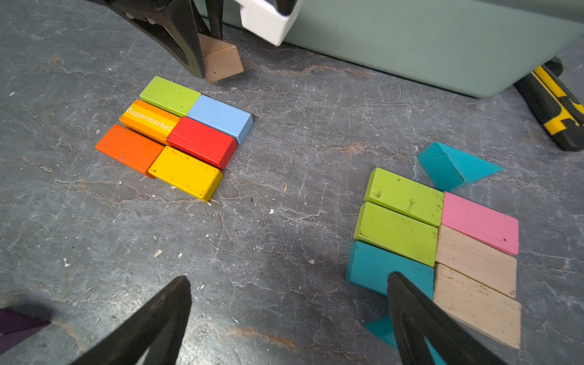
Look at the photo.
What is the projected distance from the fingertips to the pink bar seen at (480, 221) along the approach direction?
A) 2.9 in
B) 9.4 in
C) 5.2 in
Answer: A)
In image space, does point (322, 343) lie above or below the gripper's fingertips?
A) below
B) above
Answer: A)
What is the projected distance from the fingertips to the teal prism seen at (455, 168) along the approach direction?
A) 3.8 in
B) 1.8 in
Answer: A)
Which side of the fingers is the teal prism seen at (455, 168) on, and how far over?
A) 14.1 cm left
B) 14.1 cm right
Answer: B)
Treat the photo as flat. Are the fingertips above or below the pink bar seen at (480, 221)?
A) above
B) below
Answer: B)
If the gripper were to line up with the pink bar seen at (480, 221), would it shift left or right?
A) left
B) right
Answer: B)
